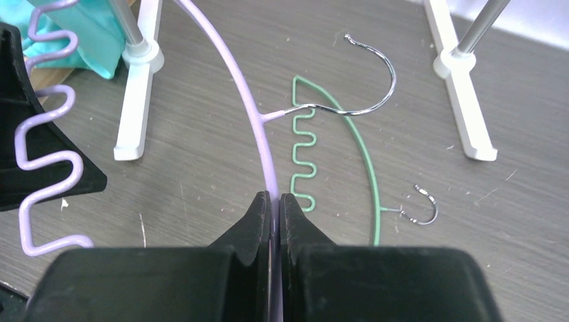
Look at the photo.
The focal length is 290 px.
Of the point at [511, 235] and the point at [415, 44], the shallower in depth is the point at [511, 235].
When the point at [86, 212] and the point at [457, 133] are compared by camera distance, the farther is the point at [457, 133].
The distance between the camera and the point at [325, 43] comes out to 0.505 metres.
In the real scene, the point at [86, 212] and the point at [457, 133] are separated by 0.530 metres, point to point.
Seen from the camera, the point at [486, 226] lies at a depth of 0.381 metres.
